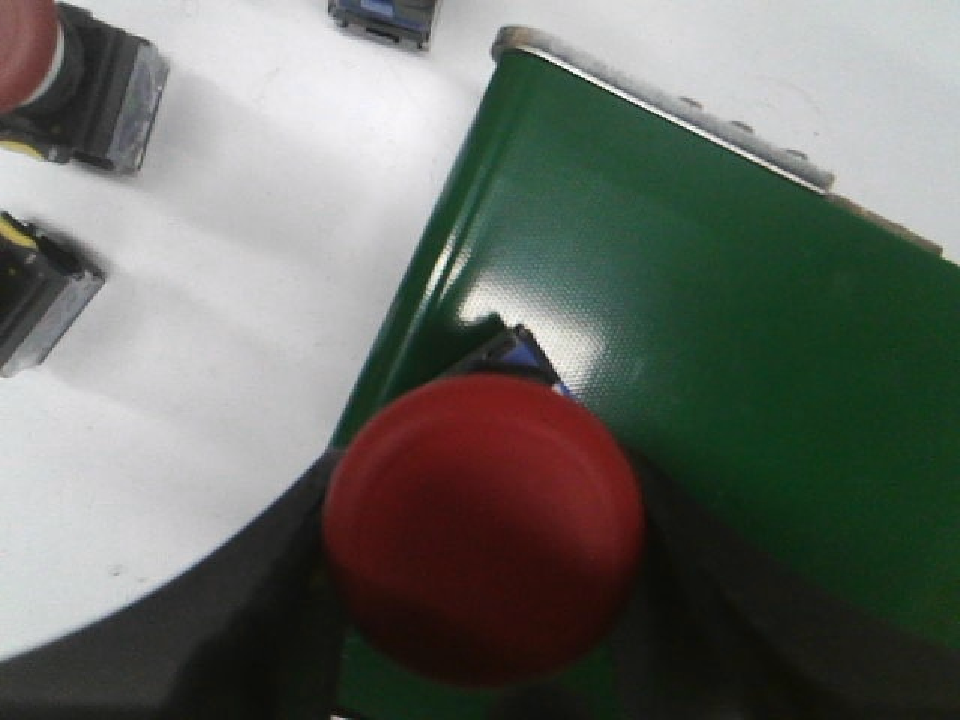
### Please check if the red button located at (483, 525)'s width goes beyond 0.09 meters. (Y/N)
N

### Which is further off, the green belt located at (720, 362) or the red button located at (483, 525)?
The green belt

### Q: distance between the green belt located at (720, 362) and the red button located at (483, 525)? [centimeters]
9.4 centimeters

